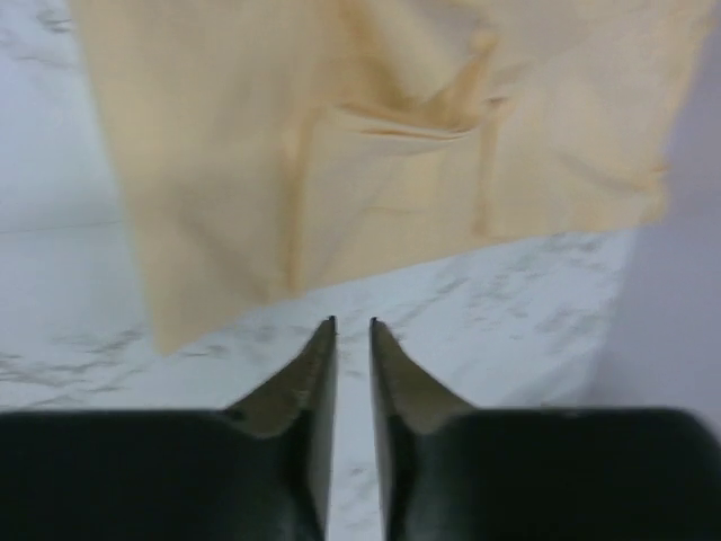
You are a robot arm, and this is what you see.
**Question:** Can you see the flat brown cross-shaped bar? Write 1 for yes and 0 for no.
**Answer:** 0

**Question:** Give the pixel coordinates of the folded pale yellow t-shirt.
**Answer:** <372, 135>

